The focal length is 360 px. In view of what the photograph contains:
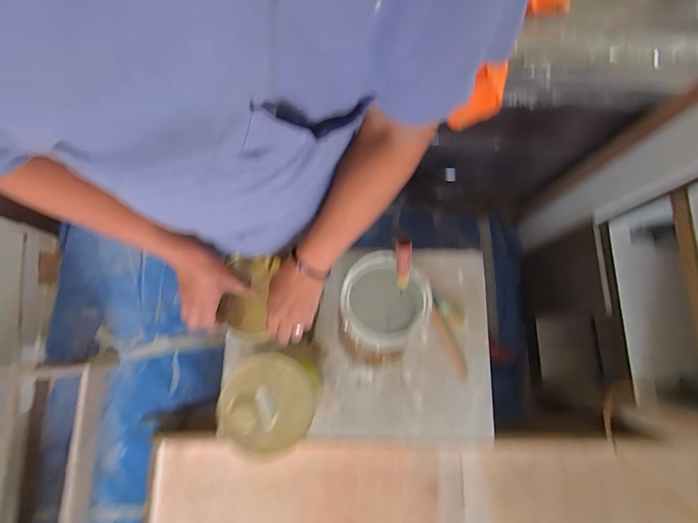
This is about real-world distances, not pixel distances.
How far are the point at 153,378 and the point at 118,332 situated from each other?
0.745ft

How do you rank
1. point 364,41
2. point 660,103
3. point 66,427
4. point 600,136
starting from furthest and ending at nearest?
point 66,427 > point 600,136 > point 660,103 > point 364,41

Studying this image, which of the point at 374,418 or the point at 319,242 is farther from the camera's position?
the point at 374,418

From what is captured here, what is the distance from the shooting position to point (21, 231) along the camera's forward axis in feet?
4.218

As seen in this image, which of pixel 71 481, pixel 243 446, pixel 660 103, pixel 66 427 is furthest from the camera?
pixel 66 427

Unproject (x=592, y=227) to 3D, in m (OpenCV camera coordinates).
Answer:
(0.641, -0.090, 0.951)

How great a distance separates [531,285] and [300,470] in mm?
948

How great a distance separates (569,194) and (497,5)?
961 mm

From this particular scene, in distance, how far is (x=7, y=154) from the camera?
0.317 meters

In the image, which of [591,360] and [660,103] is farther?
[591,360]

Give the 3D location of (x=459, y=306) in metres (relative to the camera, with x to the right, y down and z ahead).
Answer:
(0.257, 0.106, 0.838)

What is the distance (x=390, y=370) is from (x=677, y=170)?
2.366 feet

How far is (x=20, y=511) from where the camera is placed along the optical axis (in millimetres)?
1179

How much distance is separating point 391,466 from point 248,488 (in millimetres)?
363

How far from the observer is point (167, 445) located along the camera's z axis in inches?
36.09

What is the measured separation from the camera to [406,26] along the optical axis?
0.733 ft

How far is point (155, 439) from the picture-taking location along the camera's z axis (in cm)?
87.8

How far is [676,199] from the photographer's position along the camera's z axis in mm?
706

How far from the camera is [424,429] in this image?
0.779m

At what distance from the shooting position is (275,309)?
554mm

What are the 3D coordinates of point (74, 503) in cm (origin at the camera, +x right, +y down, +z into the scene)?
(-83.7, 73.8, 109.7)

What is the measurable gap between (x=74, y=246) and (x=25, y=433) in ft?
2.210

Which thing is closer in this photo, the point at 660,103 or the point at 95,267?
the point at 660,103
